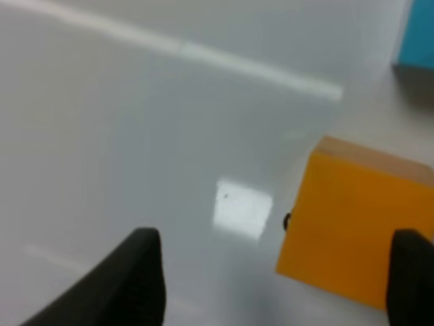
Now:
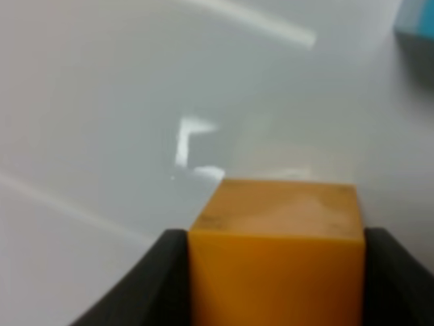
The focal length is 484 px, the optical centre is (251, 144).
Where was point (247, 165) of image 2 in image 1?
[281, 191]
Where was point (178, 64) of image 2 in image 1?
[215, 113]
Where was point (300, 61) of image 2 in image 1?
[314, 99]
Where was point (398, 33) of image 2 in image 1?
[394, 66]
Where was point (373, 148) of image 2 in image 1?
hidden
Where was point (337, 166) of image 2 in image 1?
hidden
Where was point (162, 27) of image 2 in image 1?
[200, 86]
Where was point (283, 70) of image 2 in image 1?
[301, 108]
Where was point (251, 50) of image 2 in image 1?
[273, 95]
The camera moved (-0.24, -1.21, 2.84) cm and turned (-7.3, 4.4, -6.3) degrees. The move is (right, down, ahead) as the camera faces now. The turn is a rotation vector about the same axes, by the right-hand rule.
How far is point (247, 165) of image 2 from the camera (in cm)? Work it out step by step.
In image 1: (281, 191)
Lens distortion: small
With the camera's turn undone = (281, 191) rotated by (7.3, -4.4, 6.3) degrees = (242, 130)
Parallax in y = 130 − 165 = -35 px
Pixels from centre = 130 − 144 = -14 px
Depth = (focal length × move down − pixels from centre × move ahead) ÷ parallax = (484 × (-1.21) − (-14) × 2.84) ÷ (-35) = (-585.64 − (-39.76)) ÷ (-35) = -545.88 ÷ (-35) = 15.6 cm
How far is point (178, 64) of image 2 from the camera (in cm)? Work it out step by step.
In image 1: (215, 113)
Lens distortion: small
With the camera's turn undone = (215, 113) rotated by (7.3, -4.4, 6.3) degrees = (184, 44)
Parallax in y = 44 − 64 = -20 px
Pixels from centre = 44 − 144 = -100 px
Depth = (focal length × move down − pixels from centre × move ahead) ÷ parallax = (484 × (-1.21) − (-100) × 2.84) ÷ (-20) = (-585.64 − (-284)) ÷ (-20) = -301.64 ÷ (-20) = 15.1 cm
